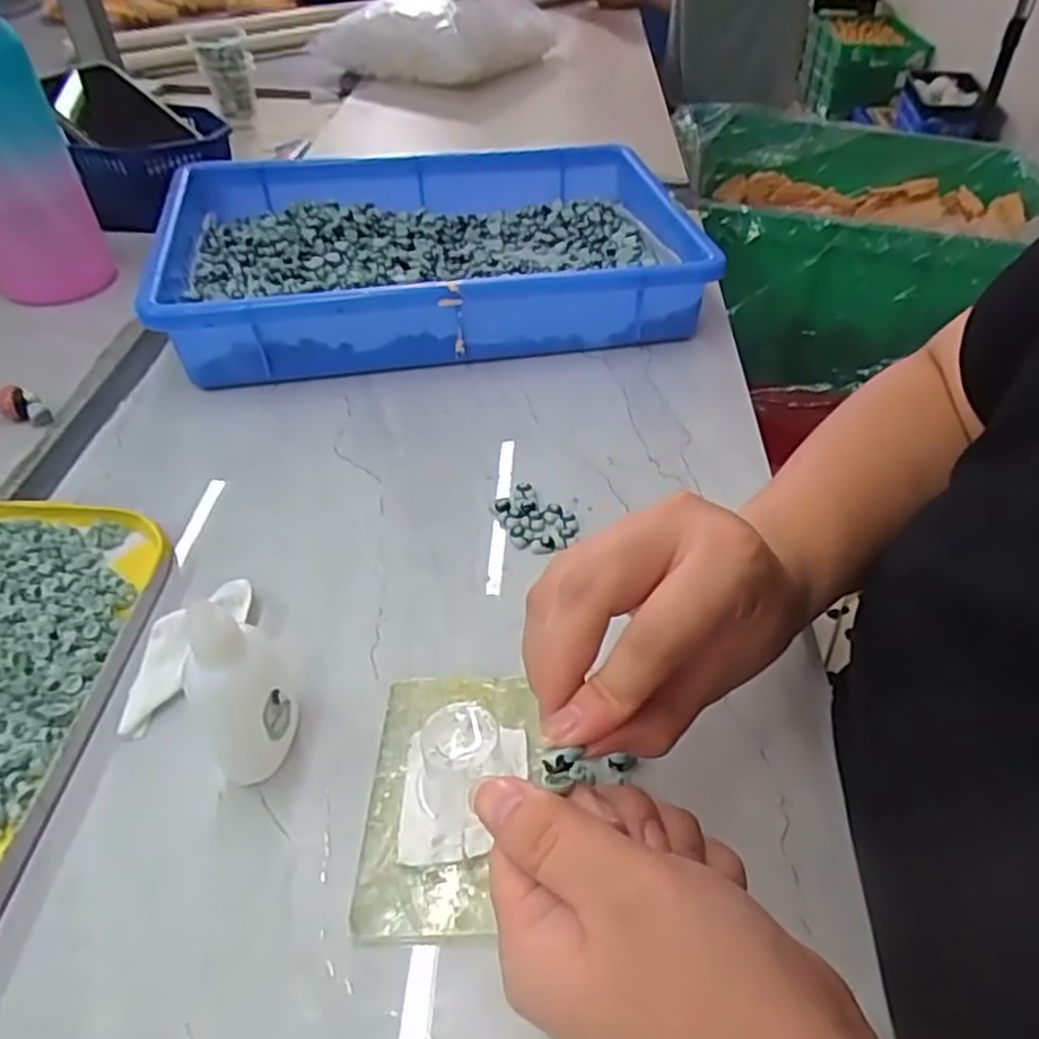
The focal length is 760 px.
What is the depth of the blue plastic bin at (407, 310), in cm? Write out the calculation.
Opposite edges: (137, 292), (725, 262)
Actual size ≈ 43.9 cm
Apparent size = √((725 - 137)² + (292 - 262)²) = 589 px
Depth = focal length × actual size / apparent size = 760 × 43.9 / 589 = 56.6 cm
